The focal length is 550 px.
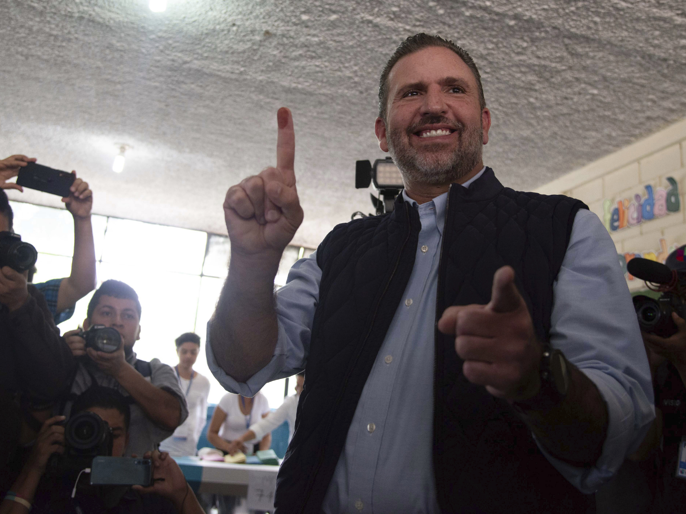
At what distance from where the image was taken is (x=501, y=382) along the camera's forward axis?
0.50 metres

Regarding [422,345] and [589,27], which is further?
[589,27]

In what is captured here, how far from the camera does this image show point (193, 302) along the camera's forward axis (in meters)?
7.52

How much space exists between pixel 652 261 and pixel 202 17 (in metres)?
2.47

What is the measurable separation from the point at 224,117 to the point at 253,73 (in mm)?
740

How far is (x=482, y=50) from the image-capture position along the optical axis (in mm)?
2987

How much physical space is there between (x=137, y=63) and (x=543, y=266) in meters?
3.34

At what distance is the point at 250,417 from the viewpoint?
13.3 ft

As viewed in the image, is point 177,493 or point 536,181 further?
point 536,181

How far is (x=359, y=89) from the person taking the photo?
3550 millimetres

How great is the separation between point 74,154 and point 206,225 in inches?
94.4

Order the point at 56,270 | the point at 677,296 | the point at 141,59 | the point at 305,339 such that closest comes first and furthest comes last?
the point at 305,339, the point at 677,296, the point at 141,59, the point at 56,270

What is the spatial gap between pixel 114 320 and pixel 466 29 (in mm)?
2190

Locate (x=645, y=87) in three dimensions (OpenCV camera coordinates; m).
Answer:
(1.77, -0.99, 3.24)

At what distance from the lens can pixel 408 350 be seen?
82cm

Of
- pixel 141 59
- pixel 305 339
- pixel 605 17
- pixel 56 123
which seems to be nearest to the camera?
pixel 305 339

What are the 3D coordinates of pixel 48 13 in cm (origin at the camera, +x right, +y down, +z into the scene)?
(-160, -133, 298)

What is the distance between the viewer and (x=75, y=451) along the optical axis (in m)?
1.52

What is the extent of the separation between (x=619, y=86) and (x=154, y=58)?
9.16ft

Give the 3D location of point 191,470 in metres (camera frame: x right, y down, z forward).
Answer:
(-0.70, 0.99, 2.54)

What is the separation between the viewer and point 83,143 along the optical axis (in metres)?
4.77

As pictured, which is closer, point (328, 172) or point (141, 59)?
point (141, 59)

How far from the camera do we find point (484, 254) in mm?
837
